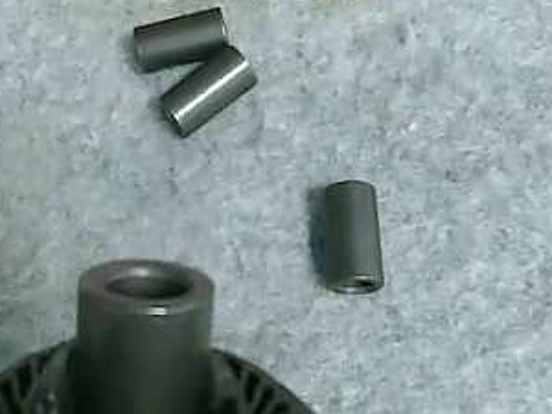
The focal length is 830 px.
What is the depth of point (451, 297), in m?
0.266
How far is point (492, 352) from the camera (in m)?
0.257
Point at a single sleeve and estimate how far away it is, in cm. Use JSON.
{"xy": [350, 236], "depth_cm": 26.5}
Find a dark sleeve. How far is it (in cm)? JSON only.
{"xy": [144, 324], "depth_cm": 11.1}
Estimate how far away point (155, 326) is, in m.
0.111
